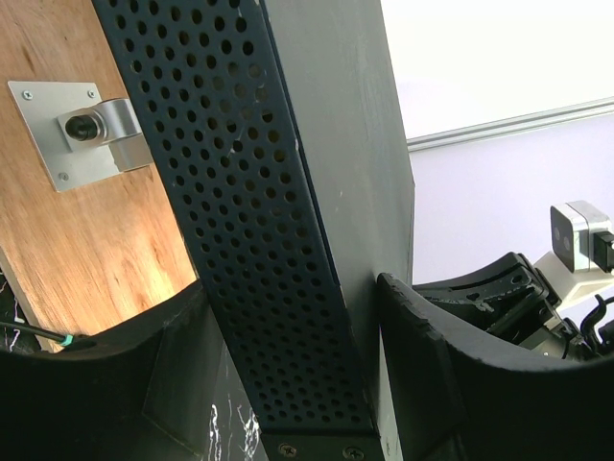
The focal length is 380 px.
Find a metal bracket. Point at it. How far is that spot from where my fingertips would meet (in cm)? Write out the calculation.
Where the fingertips would meet: pixel (303, 282), depth: about 14.9 cm
Metal bracket: pixel (113, 149), depth: about 36.3 cm
Forward = object depth - fingertip depth = 36.3 - 14.9 = 21.4 cm
Right of the fingertips: about -18.9 cm
Down from the fingertips: about -10.2 cm
Straight-line distance = sqrt(forward^2 + right^2 + down^2) = sqrt(21.4^2 + (-18.9)^2 + (-10.2)^2) = 30.3 cm
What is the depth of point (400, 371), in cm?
11.6
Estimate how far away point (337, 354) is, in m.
0.11
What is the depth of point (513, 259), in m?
0.29
